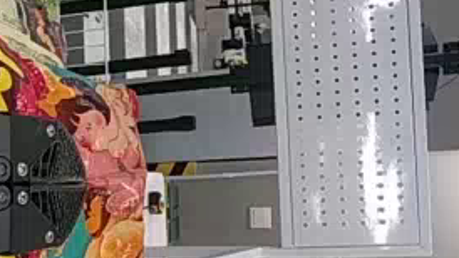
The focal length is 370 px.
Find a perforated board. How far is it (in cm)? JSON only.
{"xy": [354, 74], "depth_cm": 48.4}
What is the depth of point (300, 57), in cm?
49.5
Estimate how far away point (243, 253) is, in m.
0.47
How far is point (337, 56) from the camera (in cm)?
48.8
